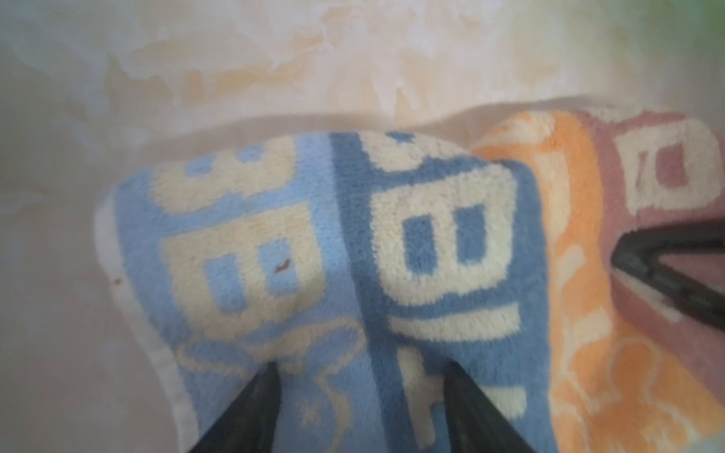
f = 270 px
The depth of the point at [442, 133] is 0.125 metres.
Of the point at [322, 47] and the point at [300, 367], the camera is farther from the point at [322, 47].
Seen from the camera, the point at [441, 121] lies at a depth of 0.125 metres.
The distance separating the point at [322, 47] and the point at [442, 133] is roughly 0.064 metres.
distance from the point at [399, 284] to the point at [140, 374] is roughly 0.096 metres
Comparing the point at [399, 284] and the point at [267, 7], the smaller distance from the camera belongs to the point at [399, 284].
